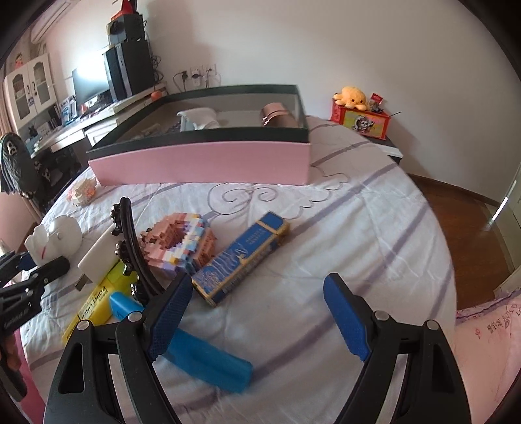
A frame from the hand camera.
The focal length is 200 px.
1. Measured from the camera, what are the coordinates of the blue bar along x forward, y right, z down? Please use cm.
8.0, -2.7, 6.7
